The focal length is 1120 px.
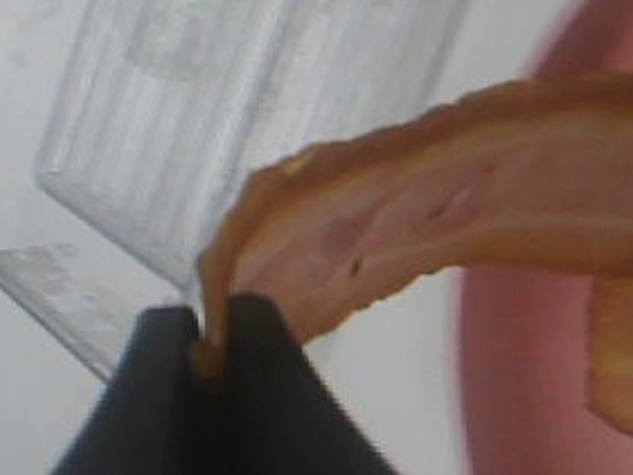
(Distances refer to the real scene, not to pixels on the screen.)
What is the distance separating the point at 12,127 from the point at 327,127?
0.419ft

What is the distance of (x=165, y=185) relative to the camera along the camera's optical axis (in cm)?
33.6

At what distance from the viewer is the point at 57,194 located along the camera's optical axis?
0.365 meters

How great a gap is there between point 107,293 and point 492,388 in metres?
0.130

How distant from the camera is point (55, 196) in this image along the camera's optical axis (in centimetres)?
36.6

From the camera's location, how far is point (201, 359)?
0.347ft

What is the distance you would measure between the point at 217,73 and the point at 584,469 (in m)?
0.146

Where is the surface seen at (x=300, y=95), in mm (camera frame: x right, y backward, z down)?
(-4, -305, -38)

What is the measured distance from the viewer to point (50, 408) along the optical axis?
368 mm

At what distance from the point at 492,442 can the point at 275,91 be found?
115mm

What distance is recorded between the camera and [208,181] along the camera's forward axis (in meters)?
0.325

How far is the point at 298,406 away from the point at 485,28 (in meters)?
0.193

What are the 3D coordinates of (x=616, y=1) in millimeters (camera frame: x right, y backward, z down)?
(59, -229, -47)

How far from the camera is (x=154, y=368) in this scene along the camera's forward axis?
0.102 m

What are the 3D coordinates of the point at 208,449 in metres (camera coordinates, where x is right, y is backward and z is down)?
(-0.010, -0.109, 0.020)

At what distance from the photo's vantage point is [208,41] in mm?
325

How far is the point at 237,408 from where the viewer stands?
9.7 cm

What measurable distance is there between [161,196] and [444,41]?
10.4 centimetres
